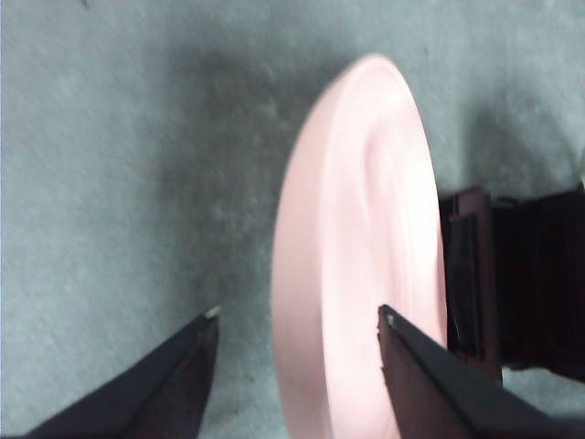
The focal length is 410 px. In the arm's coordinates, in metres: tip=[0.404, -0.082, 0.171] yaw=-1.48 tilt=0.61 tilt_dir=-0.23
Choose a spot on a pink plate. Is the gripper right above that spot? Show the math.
Pink plate: at (358, 246)
Spot straight below the gripper: (302, 319)
Offset right in the image ≈ 0.050 m
Offset up in the image ≈ 0.037 m
Image right, in the arm's axes = (cos(yaw), sin(yaw)) = (cos(-1.48), sin(-1.48)) = (0.091, -0.996)
Image up, in the arm's axes = (-sin(yaw), cos(yaw)) = (0.996, 0.091)
Move = offset right * image right + offset up * image up = 0.050 * (0.091, -0.996) + 0.037 * (0.996, 0.091) = (0.041, -0.046) m
Goal = tip + move = (0.404, -0.082) + (0.041, -0.046) = (0.445, -0.128) m
Distance to move = sqrt(0.041^2 + (-0.046)^2) = 0.062 m
Lined up (within 0.02 m)? 0.062 >= 0.02, so no
